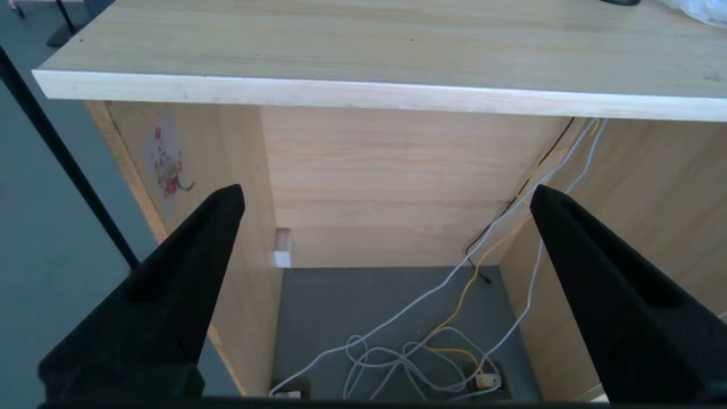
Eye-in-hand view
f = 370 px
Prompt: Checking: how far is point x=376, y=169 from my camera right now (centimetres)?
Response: 96.2 cm.

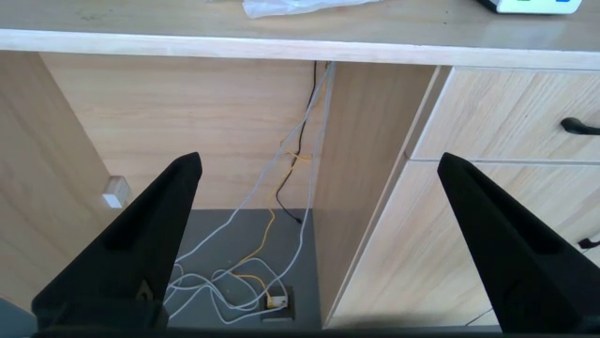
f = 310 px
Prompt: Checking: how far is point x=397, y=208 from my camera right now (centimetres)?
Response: 45.6 cm.

